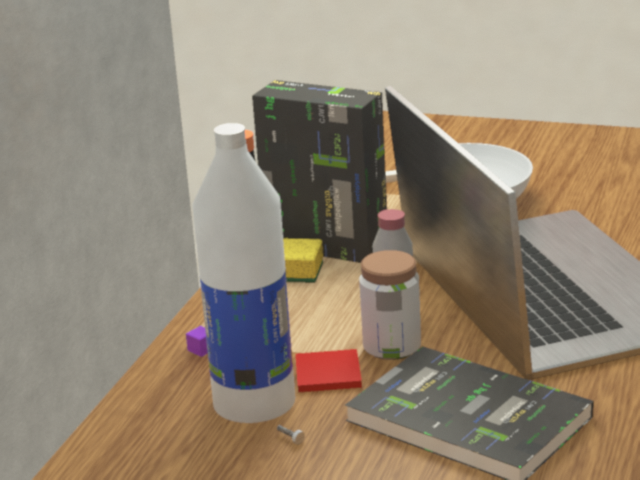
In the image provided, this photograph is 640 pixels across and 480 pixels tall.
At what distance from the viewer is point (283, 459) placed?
147.3 centimetres

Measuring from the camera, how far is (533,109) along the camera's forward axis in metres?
4.718

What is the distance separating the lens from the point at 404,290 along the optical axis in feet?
5.238

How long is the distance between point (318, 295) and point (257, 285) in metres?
0.320

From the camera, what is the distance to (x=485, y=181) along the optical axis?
5.019 ft

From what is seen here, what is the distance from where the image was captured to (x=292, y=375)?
1.555 metres

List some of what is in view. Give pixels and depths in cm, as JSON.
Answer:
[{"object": "tile", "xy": [328, 370], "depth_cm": 160.6}, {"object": "bottle", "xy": [243, 284], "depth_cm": 146.8}]

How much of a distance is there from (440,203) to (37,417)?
2.452 ft

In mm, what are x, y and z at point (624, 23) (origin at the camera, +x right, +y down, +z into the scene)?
(1126, -800, 5458)

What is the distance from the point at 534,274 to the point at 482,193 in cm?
25.7

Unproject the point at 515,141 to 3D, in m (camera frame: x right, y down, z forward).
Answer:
(0.290, -0.146, 2.192)

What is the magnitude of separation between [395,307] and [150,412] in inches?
11.26

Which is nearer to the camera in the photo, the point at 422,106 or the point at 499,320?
the point at 499,320

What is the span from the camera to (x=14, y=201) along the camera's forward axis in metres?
2.000

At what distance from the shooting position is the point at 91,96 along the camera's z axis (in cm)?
217.9

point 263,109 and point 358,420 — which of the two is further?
point 263,109

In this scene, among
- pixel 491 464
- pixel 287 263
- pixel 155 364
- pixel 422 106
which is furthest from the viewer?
pixel 422 106

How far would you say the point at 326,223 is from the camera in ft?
6.086
